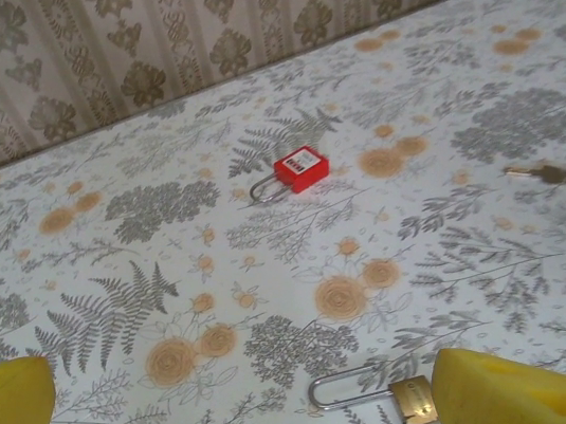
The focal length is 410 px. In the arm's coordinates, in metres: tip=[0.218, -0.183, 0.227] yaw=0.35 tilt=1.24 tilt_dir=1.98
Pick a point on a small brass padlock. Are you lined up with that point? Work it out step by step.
Small brass padlock: at (413, 401)
Spot straight below the gripper: below the picture
Gap right in the picture ≈ 0.085 m
Gap up in the picture ≈ 0.063 m
Picture right, in the arm's axes = (cos(yaw), sin(yaw)) = (cos(0.35), sin(0.35)) = (0.939, 0.343)
Picture up, in the arm's axes = (-sin(yaw), cos(yaw)) = (-0.343, 0.939)
Move = gap right × picture right + gap up × picture up = 0.085 × (0.939, 0.343) + 0.063 × (-0.343, 0.939) = (0.058, 0.088) m
Goal = tip + move = (0.218, -0.183) + (0.058, 0.088) = (0.276, -0.095) m
Distance to move = √(0.058² + 0.088²) = 0.105 m
Lined up (within 0.02 m)? 0.105 ≥ 0.02, so no
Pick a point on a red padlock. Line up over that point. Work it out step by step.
Red padlock: at (299, 169)
Spot straight below the gripper: below the picture
Gap right in the picture ≈ 0.039 m
Gap up in the picture ≈ 0.296 m
Picture right, in the arm's axes = (cos(yaw), sin(yaw)) = (cos(0.35), sin(0.35)) = (0.939, 0.343)
Picture up, in the arm's axes = (-sin(yaw), cos(yaw)) = (-0.343, 0.939)
Move = gap right × picture right + gap up × picture up = 0.039 × (0.939, 0.343) + 0.296 × (-0.343, 0.939) = (-0.065, 0.291) m
Goal = tip + move = (0.218, -0.183) + (-0.065, 0.291) = (0.153, 0.108) m
Distance to move = √((-0.065)² + 0.291²) = 0.298 m
Already lined up (within 0.02 m)? 0.298 ≥ 0.02, so no
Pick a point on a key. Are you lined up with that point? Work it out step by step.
Key: at (536, 172)
Spot straight below the gripper: below the picture
Gap right in the picture ≈ 0.258 m
Gap up in the picture ≈ 0.264 m
Picture right, in the arm's axes = (cos(yaw), sin(yaw)) = (cos(0.35), sin(0.35)) = (0.939, 0.343)
Picture up, in the arm's axes = (-sin(yaw), cos(yaw)) = (-0.343, 0.939)
Move = gap right × picture right + gap up × picture up = 0.258 × (0.939, 0.343) + 0.264 × (-0.343, 0.939) = (0.152, 0.336) m
Goal = tip + move = (0.218, -0.183) + (0.152, 0.336) = (0.370, 0.153) m
Distance to move = √(0.152² + 0.336²) = 0.369 m
Lined up (within 0.02 m)? 0.369 ≥ 0.02, so no
